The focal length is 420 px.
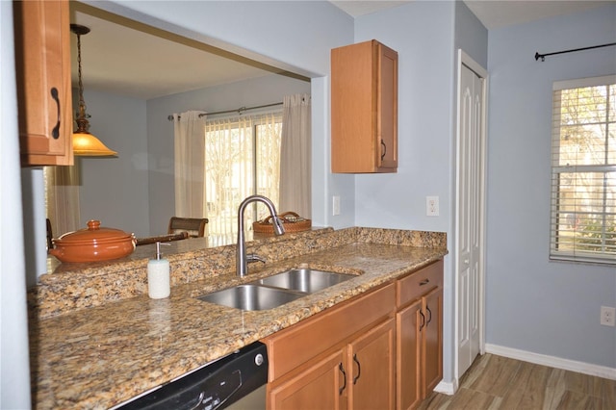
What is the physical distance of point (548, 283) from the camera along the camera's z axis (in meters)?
2.98

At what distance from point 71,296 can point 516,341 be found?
2983 mm

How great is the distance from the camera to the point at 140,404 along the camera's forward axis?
0.90m

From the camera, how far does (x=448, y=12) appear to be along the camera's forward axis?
8.25 feet

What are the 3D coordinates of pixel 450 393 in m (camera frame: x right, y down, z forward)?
(0.89, 1.17, 2.61)

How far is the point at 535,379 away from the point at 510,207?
1.18 meters

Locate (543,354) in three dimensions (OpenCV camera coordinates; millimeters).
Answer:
(1681, 1069, 2998)

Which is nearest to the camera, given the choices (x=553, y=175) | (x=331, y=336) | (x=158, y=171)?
(x=331, y=336)

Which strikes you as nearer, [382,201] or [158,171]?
[382,201]

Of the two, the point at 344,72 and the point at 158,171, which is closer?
the point at 344,72

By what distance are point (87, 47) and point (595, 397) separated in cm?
451

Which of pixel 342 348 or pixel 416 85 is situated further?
pixel 416 85

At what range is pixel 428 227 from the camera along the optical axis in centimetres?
266

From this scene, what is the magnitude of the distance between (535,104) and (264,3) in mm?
2057

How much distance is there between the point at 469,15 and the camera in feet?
9.01

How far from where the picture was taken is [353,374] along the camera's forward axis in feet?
5.55

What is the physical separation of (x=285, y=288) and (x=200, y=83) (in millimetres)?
3492

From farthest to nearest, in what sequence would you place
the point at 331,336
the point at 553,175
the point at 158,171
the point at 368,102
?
the point at 158,171 > the point at 553,175 > the point at 368,102 > the point at 331,336

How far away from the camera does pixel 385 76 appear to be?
8.38 ft

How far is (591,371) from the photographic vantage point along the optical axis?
2.82 m

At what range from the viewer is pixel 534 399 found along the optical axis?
2.53 meters

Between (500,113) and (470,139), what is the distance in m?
0.49

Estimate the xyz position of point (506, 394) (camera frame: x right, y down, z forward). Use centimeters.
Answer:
(123, 117, 261)
